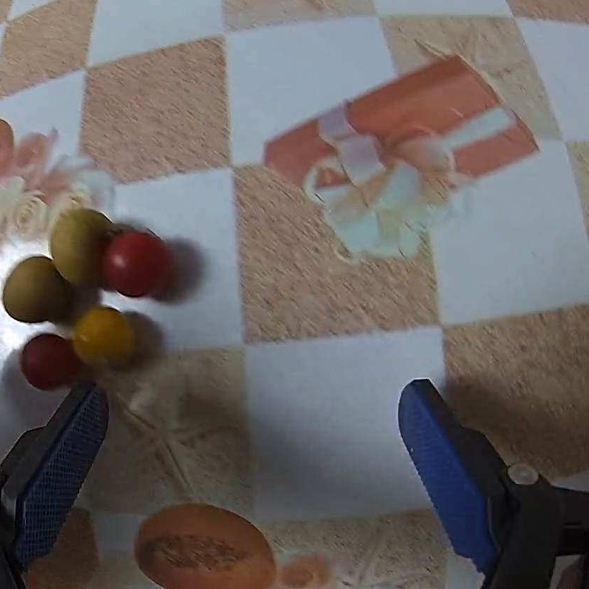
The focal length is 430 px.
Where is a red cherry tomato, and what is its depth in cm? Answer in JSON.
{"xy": [139, 259], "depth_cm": 13.5}
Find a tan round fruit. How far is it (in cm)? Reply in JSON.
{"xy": [80, 238], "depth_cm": 13.8}
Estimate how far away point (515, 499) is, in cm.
6.3
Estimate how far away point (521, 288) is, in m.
0.13
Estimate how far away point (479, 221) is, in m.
0.14
